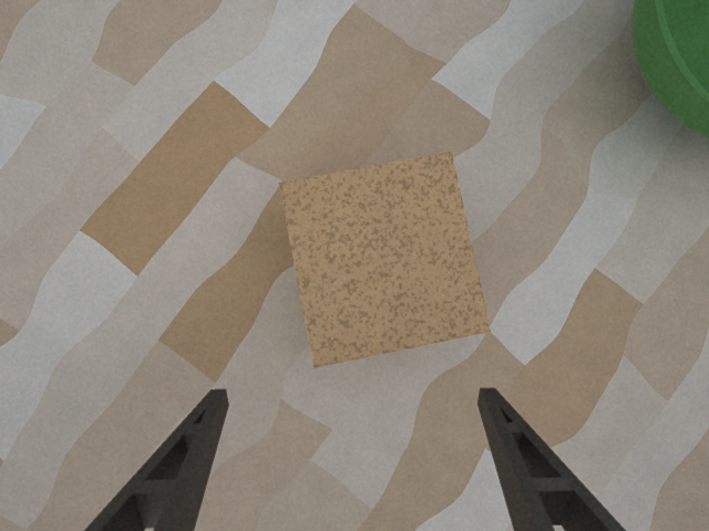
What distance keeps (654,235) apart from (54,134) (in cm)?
27.2

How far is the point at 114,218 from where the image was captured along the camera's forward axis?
198 mm

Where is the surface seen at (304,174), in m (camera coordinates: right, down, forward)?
(-0.022, -0.041, 0.203)

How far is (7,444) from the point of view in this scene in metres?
0.189

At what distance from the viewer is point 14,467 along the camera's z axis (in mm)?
188

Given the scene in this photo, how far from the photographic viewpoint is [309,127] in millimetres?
205

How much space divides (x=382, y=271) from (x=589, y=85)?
0.464ft

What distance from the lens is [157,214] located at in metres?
0.199

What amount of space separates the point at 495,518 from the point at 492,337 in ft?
0.251

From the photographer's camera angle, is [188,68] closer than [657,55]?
No

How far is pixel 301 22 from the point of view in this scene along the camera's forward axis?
20.9cm

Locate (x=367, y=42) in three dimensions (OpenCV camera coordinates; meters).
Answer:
(0.006, -0.102, 0.209)

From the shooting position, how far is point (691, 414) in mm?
203

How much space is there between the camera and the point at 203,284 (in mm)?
197

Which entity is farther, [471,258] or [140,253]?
[140,253]

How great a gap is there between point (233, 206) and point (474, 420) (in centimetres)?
14.1
